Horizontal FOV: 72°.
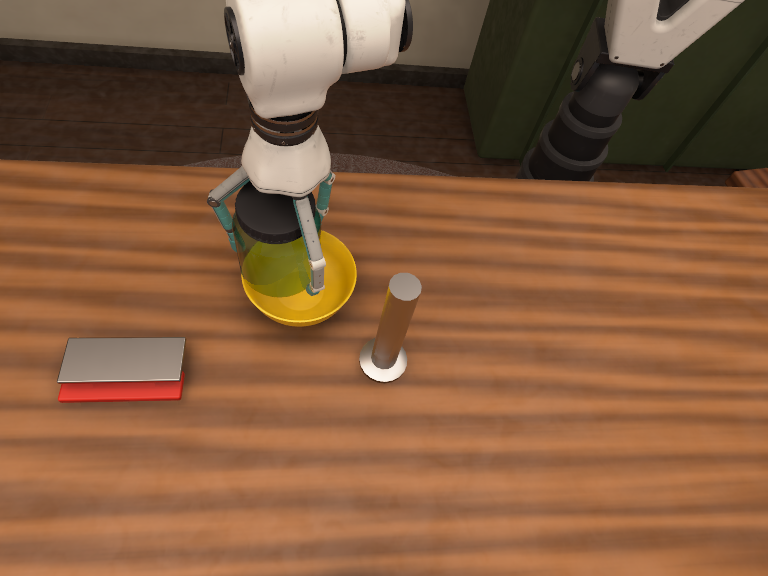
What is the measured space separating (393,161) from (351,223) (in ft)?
4.246

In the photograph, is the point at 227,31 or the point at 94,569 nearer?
the point at 227,31

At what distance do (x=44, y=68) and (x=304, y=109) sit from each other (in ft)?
7.037

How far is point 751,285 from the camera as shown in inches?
31.50

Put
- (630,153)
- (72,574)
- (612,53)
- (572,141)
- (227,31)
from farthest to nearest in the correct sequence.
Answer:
(630,153) → (572,141) → (612,53) → (72,574) → (227,31)

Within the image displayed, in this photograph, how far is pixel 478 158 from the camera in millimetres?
2078

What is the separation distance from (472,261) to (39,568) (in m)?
0.605

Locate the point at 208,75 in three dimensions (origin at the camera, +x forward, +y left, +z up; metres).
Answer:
(2.134, 0.705, 0.854)

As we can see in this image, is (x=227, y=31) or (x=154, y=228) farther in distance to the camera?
(x=154, y=228)

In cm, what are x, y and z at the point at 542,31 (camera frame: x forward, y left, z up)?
(161.4, -48.2, 78.0)

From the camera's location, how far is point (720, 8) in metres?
0.793

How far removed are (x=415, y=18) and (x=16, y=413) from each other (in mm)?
2013

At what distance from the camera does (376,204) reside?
0.792 metres

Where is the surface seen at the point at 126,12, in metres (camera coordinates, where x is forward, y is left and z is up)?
(2.009, 0.974, 1.042)

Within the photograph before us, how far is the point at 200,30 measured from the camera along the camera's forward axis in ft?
6.854

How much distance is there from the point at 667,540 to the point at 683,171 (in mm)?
1989

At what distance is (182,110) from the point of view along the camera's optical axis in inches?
79.39

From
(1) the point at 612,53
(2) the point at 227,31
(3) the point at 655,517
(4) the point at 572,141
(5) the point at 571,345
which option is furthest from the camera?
(4) the point at 572,141

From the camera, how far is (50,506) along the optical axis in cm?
53.7

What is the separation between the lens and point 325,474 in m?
0.585

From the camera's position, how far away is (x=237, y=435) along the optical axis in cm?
59.5

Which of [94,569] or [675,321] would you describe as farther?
[675,321]

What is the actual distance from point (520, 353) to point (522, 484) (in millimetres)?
165
